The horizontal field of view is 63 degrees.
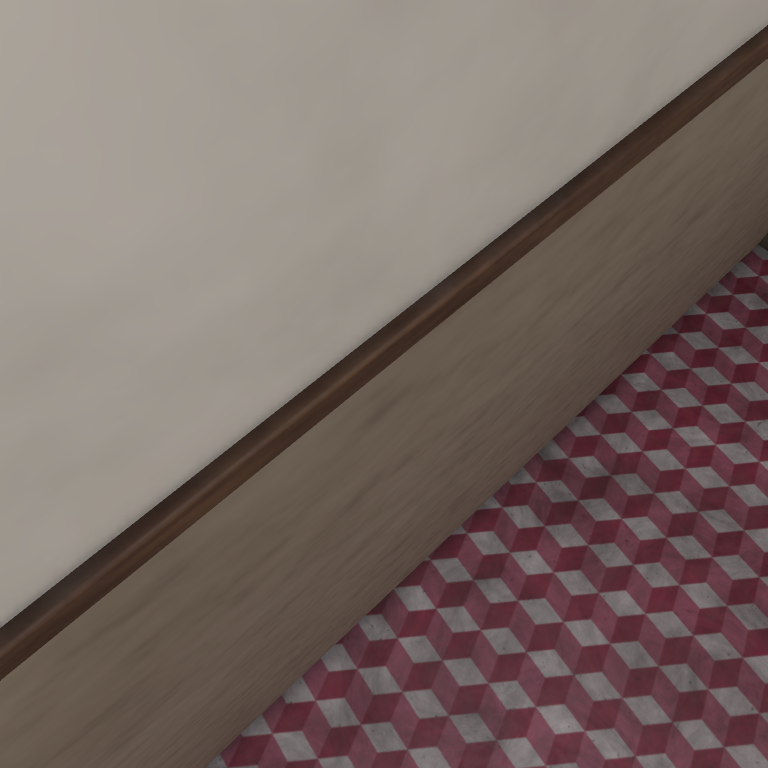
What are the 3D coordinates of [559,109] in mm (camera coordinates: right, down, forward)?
(81, -127, 287)

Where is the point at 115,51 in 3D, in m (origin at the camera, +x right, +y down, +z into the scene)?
(-0.055, -0.068, 0.127)

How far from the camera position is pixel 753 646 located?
123.8 centimetres

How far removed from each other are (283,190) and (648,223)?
0.460m

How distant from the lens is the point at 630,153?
14.64 inches

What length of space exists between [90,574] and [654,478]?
4.399 feet

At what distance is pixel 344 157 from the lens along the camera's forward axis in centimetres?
20.3

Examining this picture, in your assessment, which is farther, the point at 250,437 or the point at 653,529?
the point at 653,529

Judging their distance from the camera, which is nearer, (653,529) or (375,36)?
(375,36)

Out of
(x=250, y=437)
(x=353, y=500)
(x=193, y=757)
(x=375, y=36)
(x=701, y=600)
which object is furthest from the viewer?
(x=701, y=600)

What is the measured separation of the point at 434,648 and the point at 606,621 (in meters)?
0.355

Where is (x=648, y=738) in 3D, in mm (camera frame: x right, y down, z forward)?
(500, 671, 1173)

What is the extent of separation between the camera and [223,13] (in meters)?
0.138

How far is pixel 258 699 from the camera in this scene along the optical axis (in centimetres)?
100.6

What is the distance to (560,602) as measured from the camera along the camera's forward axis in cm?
127.8

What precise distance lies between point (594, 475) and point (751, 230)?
602 mm

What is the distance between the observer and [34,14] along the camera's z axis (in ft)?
0.370

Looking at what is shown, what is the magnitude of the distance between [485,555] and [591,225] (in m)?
1.008

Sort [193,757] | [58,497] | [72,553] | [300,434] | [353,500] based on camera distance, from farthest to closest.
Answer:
1. [193,757]
2. [353,500]
3. [300,434]
4. [72,553]
5. [58,497]

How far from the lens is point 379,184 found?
228 millimetres

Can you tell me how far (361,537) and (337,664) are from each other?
2.331 ft

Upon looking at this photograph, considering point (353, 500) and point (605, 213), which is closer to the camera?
point (605, 213)

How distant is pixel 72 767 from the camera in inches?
19.01
